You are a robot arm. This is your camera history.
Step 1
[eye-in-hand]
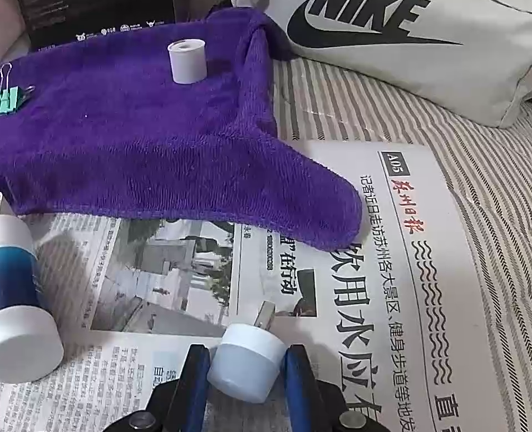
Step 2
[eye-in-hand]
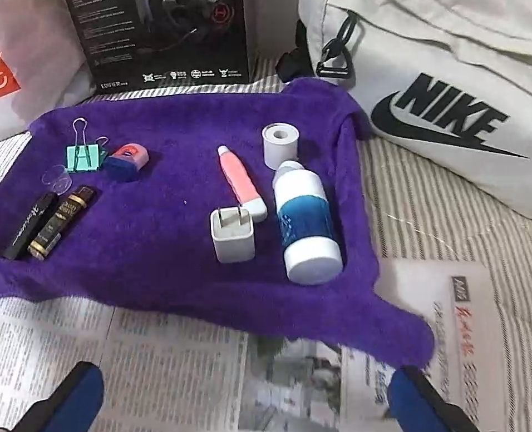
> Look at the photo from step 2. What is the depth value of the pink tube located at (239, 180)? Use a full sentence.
Relative to the camera, the pink tube located at (239, 180) sits at a depth of 27.1cm.
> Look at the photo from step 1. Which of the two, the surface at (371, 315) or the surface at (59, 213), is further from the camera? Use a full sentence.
Of the surface at (371, 315) and the surface at (59, 213), the more remote from the camera is the surface at (59, 213).
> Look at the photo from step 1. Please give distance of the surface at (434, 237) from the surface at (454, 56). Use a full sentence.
Measured point to point, the surface at (434, 237) and the surface at (454, 56) are 16.7cm apart.
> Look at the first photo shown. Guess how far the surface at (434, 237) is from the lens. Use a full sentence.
By my estimate, the surface at (434, 237) is 15.2cm from the camera.
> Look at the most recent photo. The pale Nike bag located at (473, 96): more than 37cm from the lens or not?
No.
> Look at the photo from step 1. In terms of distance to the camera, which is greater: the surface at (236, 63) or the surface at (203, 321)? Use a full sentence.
Seen from the camera, of the surface at (236, 63) and the surface at (203, 321) the further one is the surface at (236, 63).
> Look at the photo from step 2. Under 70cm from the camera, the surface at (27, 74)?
Yes.
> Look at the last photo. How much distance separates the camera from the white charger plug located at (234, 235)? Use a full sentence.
The picture puts the white charger plug located at (234, 235) at a depth of 21.7cm.
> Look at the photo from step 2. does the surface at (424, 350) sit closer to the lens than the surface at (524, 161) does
Yes.
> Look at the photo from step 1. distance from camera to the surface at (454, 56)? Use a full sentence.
Looking through the camera, the surface at (454, 56) is about 21.9cm away.
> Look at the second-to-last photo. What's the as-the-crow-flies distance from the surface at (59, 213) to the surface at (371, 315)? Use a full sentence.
Measured in 3D, the distance from the surface at (59, 213) to the surface at (371, 315) is 17.2cm.
